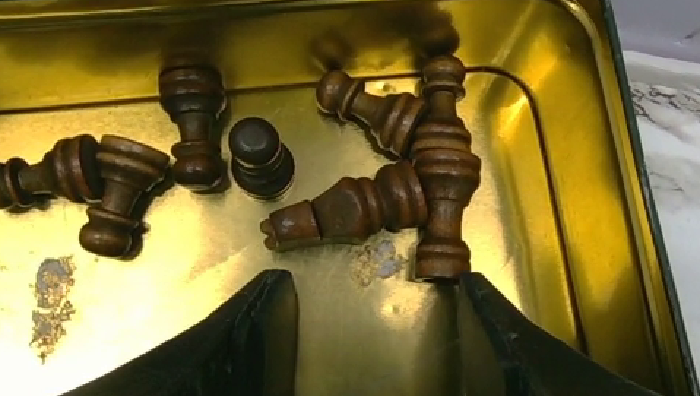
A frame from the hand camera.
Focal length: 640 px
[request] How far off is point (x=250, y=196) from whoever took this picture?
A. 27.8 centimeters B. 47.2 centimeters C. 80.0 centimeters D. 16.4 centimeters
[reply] D
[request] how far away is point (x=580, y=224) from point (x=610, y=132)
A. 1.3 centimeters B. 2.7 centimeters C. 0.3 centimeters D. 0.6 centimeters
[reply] B
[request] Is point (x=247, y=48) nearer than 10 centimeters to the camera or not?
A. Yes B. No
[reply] B
